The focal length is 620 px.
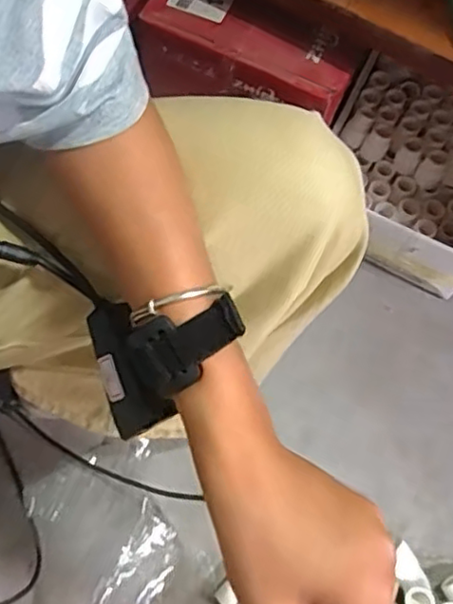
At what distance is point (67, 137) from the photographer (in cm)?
30.6

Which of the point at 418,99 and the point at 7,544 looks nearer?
the point at 7,544

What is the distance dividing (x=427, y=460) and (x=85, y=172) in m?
0.57

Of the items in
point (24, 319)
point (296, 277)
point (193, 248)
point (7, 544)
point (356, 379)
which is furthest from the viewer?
point (356, 379)

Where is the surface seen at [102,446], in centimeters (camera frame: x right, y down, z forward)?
(-13.4, 14.6, 71.8)

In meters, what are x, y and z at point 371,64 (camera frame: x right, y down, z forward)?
(0.197, -0.319, 0.796)

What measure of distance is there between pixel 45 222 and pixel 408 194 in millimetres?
544

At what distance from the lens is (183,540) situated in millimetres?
701

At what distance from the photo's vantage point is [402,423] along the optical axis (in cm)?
75.7

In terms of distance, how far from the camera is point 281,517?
0.31 metres

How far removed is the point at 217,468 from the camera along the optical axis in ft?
1.02

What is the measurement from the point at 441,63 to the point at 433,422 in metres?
0.42

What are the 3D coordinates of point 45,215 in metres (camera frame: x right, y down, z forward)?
(-0.111, -0.054, 0.377)

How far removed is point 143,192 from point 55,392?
14.13 inches

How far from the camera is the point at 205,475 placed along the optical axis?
1.029ft

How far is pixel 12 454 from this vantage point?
71.6cm

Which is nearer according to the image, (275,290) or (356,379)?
(275,290)

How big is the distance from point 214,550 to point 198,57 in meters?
0.49

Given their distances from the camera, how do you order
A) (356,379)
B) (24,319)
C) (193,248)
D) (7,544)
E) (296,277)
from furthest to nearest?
1. (356,379)
2. (7,544)
3. (24,319)
4. (296,277)
5. (193,248)

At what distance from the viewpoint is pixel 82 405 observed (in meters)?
0.62

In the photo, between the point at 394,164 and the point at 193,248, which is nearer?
the point at 193,248

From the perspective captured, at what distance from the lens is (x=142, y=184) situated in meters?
0.32

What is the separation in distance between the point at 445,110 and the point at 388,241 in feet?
0.69
